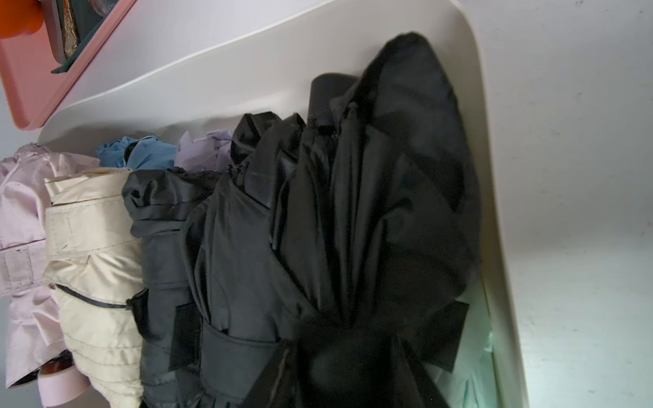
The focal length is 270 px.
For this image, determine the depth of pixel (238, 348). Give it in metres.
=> 0.126 metres.
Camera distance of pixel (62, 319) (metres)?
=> 0.182 metres.
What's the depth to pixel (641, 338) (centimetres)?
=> 14.7 centimetres.
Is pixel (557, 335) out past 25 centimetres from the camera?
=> No.
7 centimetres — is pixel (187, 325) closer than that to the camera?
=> No.
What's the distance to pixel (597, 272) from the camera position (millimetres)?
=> 155 millimetres.
